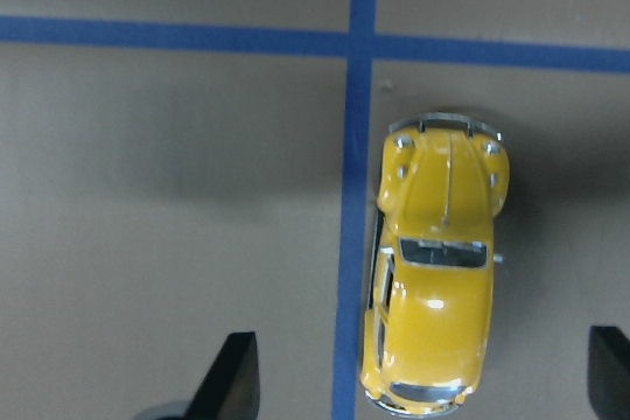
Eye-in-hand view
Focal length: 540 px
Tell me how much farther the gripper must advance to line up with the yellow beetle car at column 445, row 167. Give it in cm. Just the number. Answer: 3.9
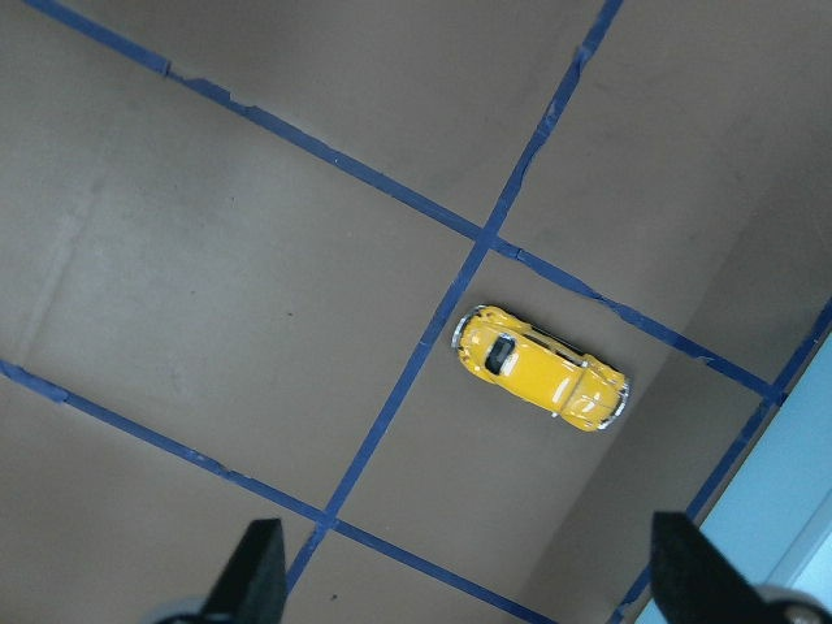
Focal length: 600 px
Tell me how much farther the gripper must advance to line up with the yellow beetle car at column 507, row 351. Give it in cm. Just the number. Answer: 25.1
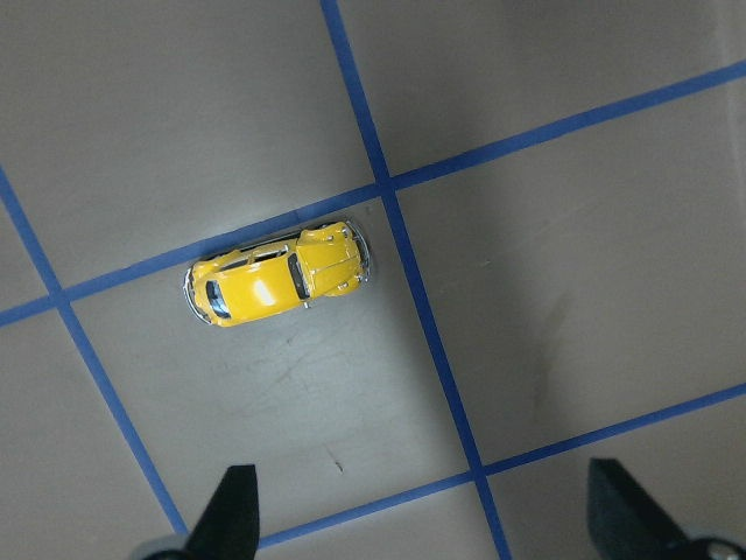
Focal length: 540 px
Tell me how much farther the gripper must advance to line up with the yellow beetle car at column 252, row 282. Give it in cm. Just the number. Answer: 18.4
